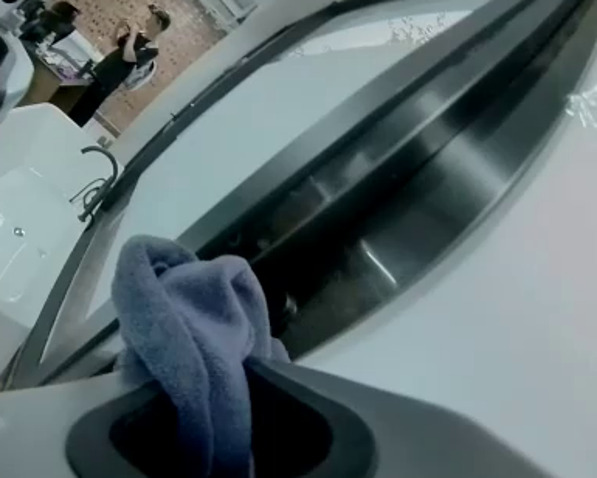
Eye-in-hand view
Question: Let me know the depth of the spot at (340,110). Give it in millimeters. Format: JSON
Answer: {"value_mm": 258}

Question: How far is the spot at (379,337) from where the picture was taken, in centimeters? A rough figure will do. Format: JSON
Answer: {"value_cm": 16}

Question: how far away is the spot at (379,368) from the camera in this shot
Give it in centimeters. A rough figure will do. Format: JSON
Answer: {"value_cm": 15}

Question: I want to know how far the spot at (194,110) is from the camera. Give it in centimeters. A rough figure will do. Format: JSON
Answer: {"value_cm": 144}

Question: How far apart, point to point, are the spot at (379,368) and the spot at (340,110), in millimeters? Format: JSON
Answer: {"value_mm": 254}

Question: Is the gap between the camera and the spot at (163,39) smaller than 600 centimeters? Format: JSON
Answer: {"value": true}

